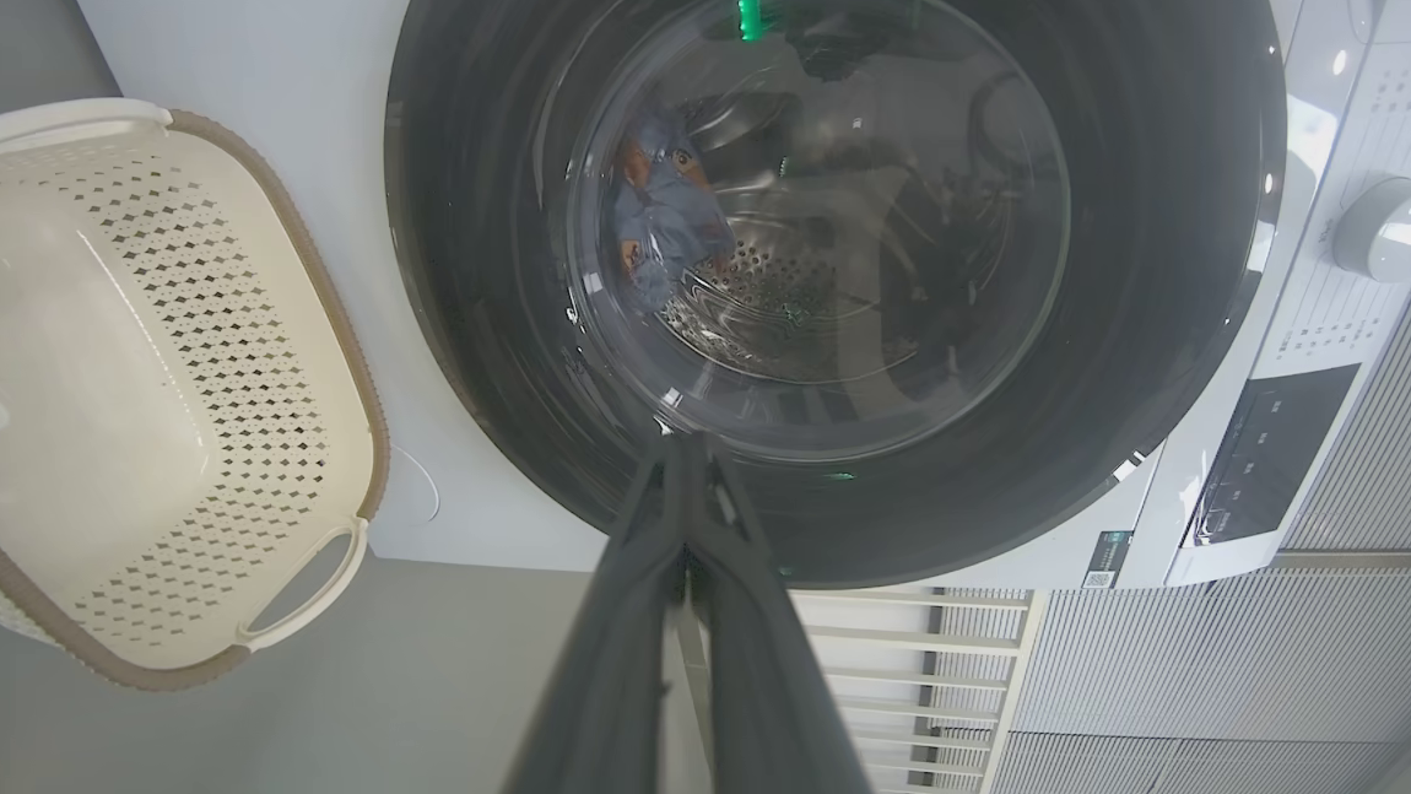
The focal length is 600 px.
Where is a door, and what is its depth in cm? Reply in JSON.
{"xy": [1146, 403], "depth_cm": 31.5}
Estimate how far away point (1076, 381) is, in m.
0.329
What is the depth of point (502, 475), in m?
0.482
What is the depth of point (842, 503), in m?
0.396
